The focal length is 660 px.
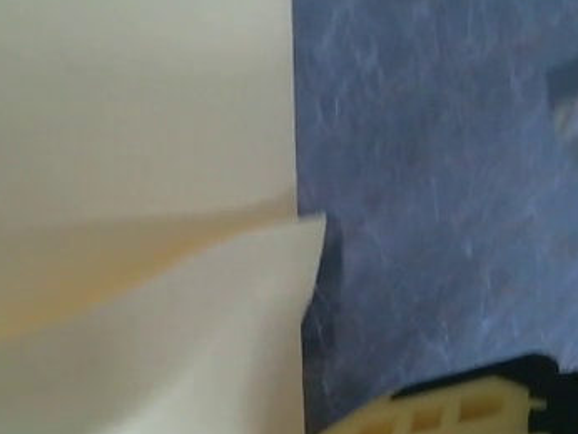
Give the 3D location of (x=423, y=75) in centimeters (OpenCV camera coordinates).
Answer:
(3.2, -3.3, 16.2)

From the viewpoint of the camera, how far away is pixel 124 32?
4.15 inches

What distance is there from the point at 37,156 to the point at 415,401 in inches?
3.88

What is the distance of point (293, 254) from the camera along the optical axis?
0.457ft

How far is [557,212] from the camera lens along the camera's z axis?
0.231 metres

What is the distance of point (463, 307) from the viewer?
0.199m

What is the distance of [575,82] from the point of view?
0.100 m

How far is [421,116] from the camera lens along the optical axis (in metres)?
0.164

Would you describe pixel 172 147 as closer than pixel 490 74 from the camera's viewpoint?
Yes

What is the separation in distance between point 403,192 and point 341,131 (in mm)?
29

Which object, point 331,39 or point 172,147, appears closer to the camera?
point 172,147

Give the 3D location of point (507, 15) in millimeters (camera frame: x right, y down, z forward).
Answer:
(58, -53, 183)

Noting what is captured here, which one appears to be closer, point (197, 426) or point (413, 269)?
point (197, 426)

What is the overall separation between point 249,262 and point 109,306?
0.031 m

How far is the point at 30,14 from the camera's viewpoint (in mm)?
95

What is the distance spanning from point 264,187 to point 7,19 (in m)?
0.057

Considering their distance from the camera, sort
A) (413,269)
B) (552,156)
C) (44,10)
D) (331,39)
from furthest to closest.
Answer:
1. (552,156)
2. (413,269)
3. (331,39)
4. (44,10)

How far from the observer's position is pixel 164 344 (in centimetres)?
11.9

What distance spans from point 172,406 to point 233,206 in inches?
1.59

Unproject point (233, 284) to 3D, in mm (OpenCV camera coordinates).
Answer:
(-11, 13, 129)

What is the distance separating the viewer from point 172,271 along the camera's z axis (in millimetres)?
119

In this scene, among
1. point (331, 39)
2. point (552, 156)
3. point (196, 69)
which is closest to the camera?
point (196, 69)

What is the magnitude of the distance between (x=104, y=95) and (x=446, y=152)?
99 mm
